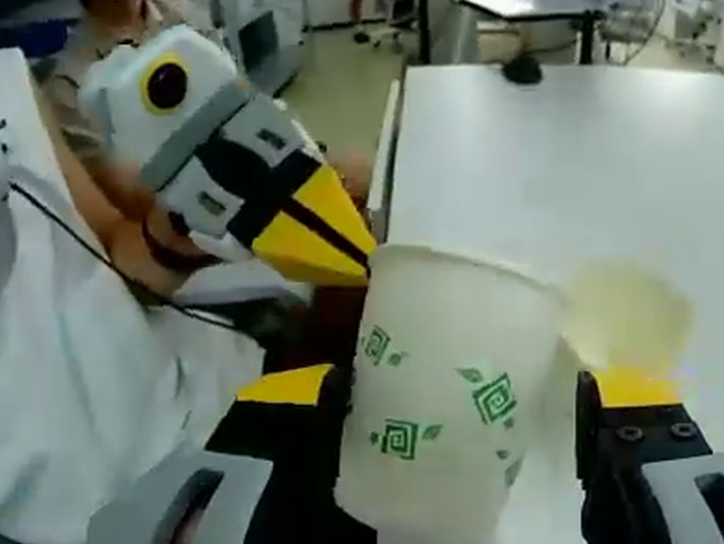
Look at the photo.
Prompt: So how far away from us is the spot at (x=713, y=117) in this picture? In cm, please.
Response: 42.0

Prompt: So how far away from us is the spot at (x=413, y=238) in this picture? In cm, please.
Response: 36.2

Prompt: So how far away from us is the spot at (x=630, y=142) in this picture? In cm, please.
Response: 41.0

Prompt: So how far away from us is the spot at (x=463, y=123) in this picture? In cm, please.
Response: 50.2

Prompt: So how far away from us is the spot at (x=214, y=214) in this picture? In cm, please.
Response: 18.5

